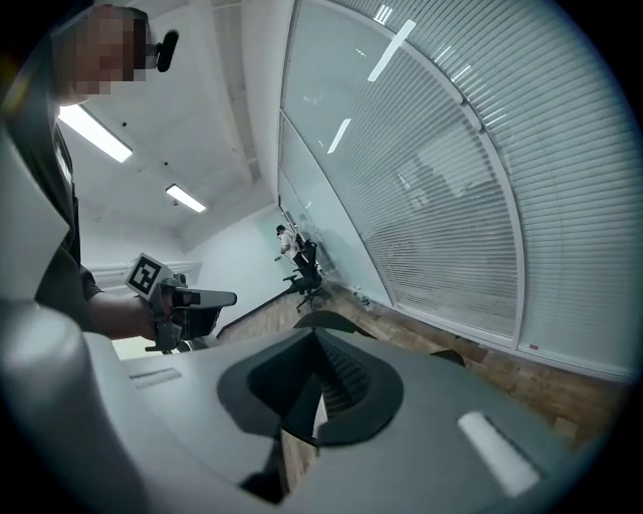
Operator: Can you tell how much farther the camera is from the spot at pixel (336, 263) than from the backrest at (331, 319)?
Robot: 1.87 m
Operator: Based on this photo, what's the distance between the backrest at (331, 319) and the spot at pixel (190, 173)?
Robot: 3.87 m
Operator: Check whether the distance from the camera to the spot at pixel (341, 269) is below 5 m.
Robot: yes
